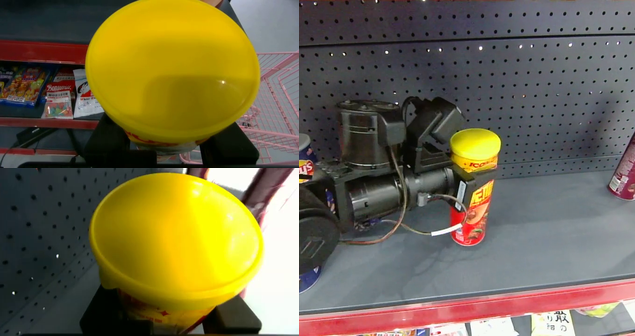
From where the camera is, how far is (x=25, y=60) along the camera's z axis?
305mm

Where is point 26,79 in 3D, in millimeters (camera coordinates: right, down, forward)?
(-557, -26, 696)

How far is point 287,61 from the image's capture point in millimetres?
654

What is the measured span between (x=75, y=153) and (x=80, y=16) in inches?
34.44

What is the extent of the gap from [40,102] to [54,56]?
1.594ft

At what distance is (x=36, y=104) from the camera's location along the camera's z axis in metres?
0.659

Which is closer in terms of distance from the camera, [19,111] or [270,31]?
[19,111]

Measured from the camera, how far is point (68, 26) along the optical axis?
0.324 meters

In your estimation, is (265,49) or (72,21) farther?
(265,49)

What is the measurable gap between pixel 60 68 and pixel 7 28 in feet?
1.579

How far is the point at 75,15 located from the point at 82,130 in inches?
33.07

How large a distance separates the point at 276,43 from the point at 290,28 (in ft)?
1.167

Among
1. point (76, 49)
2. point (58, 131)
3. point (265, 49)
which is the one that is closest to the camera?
point (76, 49)

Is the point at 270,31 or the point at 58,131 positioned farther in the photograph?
the point at 270,31

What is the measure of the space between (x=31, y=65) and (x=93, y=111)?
40.2cm

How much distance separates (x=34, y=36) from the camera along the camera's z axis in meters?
0.299

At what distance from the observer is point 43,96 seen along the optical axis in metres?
0.673

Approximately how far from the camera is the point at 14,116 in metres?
0.638

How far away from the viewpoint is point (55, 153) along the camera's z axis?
93.8 centimetres

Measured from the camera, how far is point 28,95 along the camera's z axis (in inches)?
25.96

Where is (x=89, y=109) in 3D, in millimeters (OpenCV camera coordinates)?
(-250, 107, 648)

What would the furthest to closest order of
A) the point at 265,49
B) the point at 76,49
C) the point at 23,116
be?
the point at 265,49 → the point at 23,116 → the point at 76,49

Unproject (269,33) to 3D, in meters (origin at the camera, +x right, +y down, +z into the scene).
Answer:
(1.407, -0.595, 1.769)
